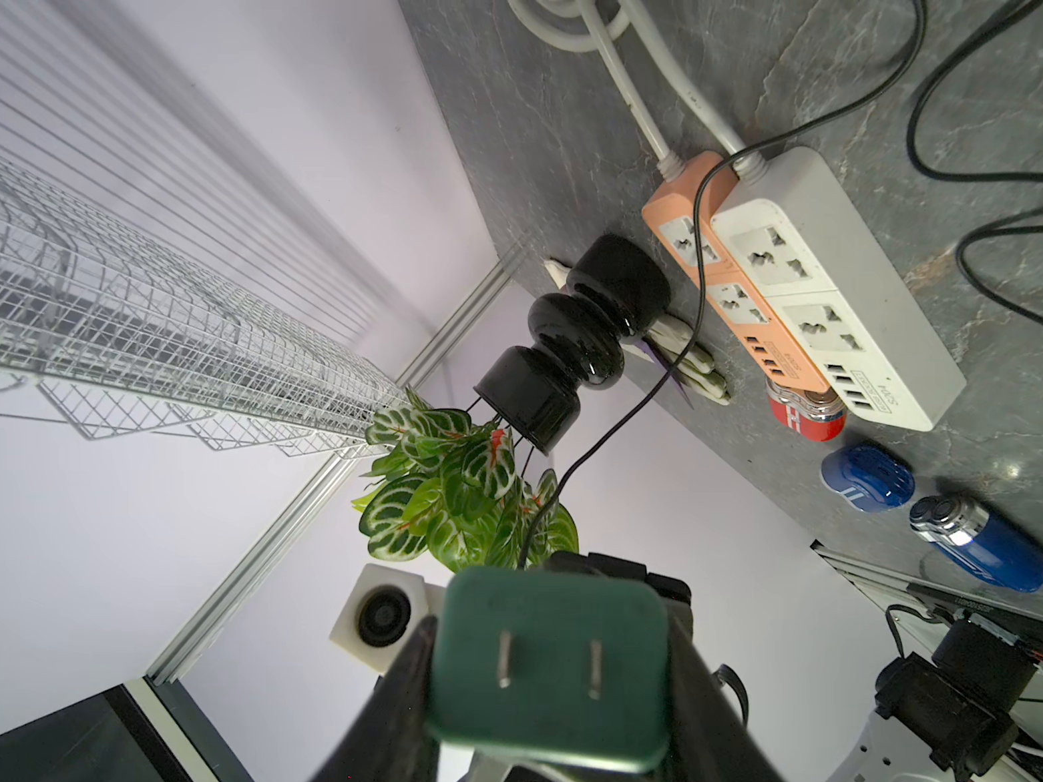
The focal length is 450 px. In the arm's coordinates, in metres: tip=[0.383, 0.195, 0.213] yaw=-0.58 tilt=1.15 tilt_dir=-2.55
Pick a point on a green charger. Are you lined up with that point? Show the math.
Green charger: pixel (549, 657)
Where the gripper would land, going straight down: above the picture
Offset right in the picture ≈ -0.003 m
Offset up in the picture ≈ 0.022 m (as if seen from straight overhead; perspective puts the point's pixel below the landing spot)
Picture right, in the arm's axes = (cos(yaw), sin(yaw)) = (cos(-0.58), sin(-0.58)) = (0.836, -0.548)
Picture up, in the arm's axes = (-sin(yaw), cos(yaw)) = (0.548, 0.836)
Move = offset right × picture right + offset up × picture up = -0.003 × (0.836, -0.548) + 0.022 × (0.548, 0.836) = (0.010, 0.020) m
Target = tip + move = (0.383, 0.195) + (0.010, 0.020) = (0.393, 0.215) m
Length of the move = √(0.010² + 0.020²) = 0.022 m
Lined up (within 0.02 m)? 0.022 ≥ 0.02, so no
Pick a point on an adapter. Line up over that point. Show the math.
Adapter: pixel (789, 226)
Where the gripper would land, going straight down: above the picture
Offset right in the picture ≈ -0.003 m
Offset up in the picture ≈ -0.094 m
Picture right, in the arm's axes = (cos(yaw), sin(yaw)) = (cos(-0.58), sin(-0.58)) = (0.836, -0.548)
Picture up, in the arm's axes = (-sin(yaw), cos(yaw)) = (0.548, 0.836)
Move = offset right × picture right + offset up × picture up = -0.003 × (0.836, -0.548) + (-0.094) × (0.548, 0.836) = (-0.054, -0.077) m
Target = tip + move = (0.383, 0.195) + (-0.054, -0.077) = (0.329, 0.118) m
Length of the move = √((-0.054)² + (-0.077)²) = 0.094 m
Lined up before moving (within 0.02 m)? 0.094 ≥ 0.02, so no
